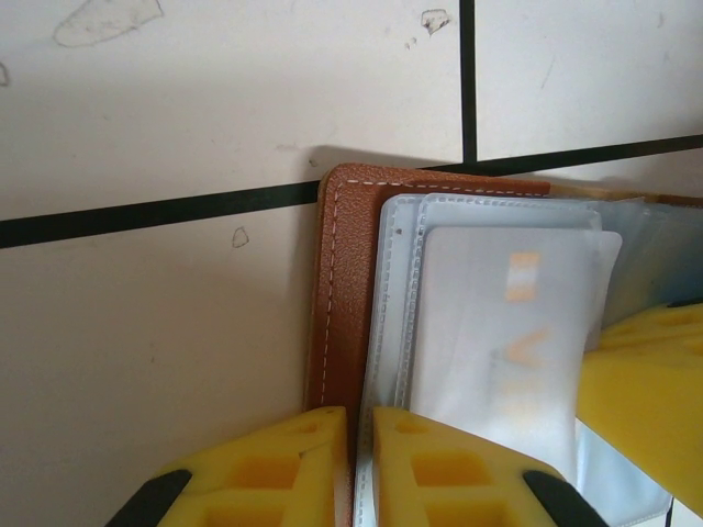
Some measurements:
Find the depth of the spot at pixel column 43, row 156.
2.5 in

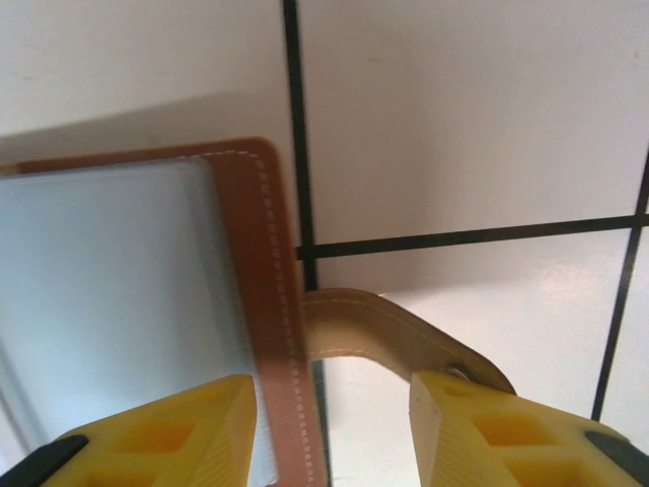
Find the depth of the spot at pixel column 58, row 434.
4.2 in

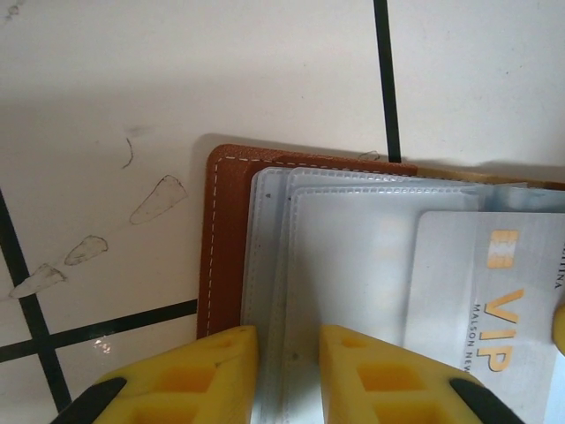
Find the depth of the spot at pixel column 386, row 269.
3.8 in

